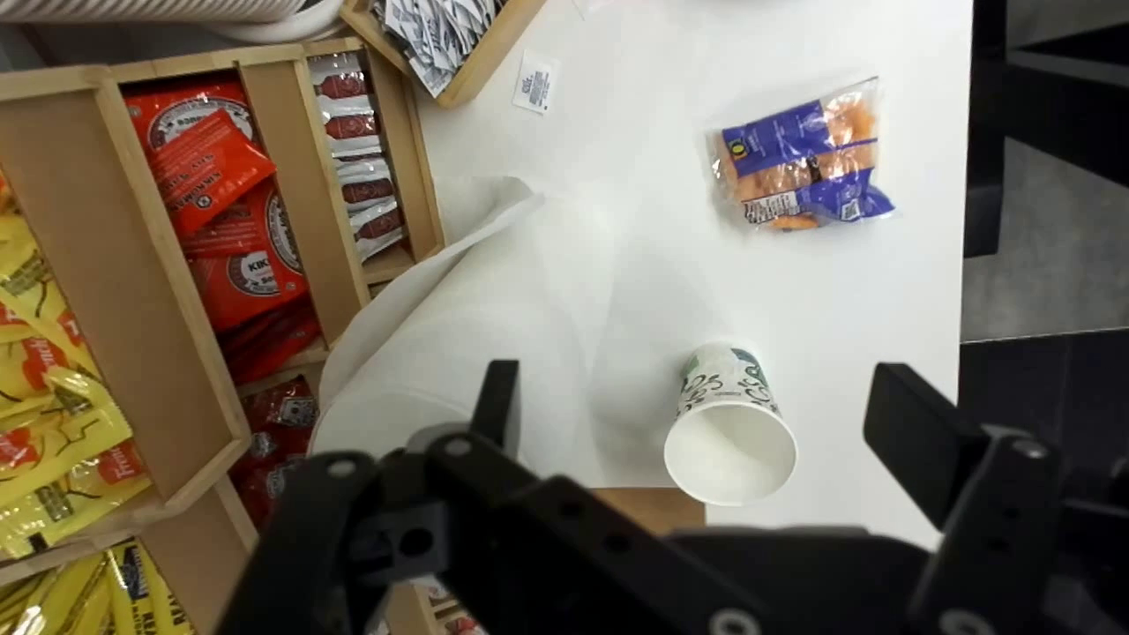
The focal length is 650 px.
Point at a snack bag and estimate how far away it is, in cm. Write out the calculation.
Pixel: (794, 157)
Opposite edges: (791, 110), (818, 225)
Span in pixels = sqrt((818 - 791)**2 + (225 - 110)**2) = 118 px
Actual span ~ 8.1 cm
Depth = focal length * actual span / span in pixels = 650 * 8.1 / 118 = 44.6 cm
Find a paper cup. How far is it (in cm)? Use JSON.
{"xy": [730, 442], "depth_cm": 50.6}
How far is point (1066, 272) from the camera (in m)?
1.27
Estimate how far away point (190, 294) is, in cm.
26.9
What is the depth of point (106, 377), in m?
0.23
